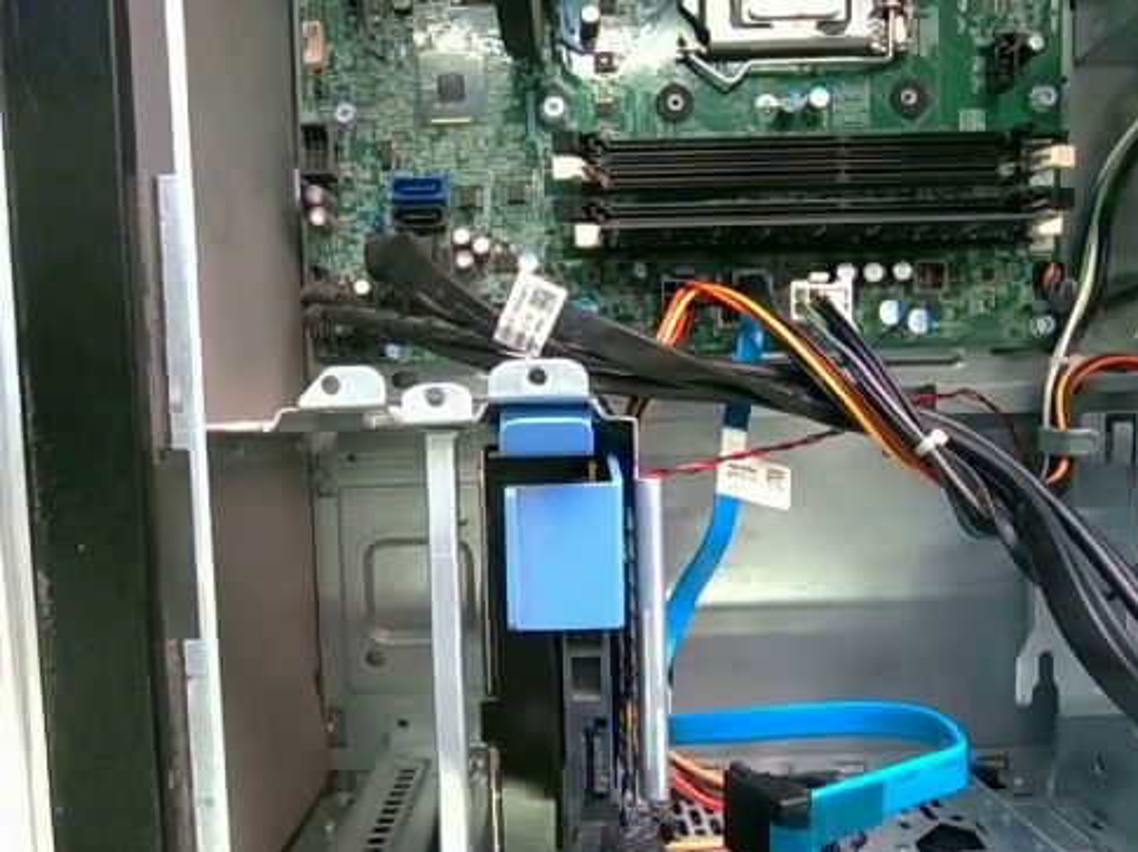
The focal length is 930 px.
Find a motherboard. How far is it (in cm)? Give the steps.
Location: (613, 111)
Edge pixels: (303, 137), (1061, 137)
Size in the image = 1061 − 303 = 758 px
Physical size ≈ 23.5 cm
Distance = focal length × physical size ÷ size in the image = 930 × 23.5 ÷ 758 = 28.8 cm
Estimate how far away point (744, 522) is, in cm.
32.3
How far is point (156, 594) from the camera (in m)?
0.15
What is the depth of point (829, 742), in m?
0.33
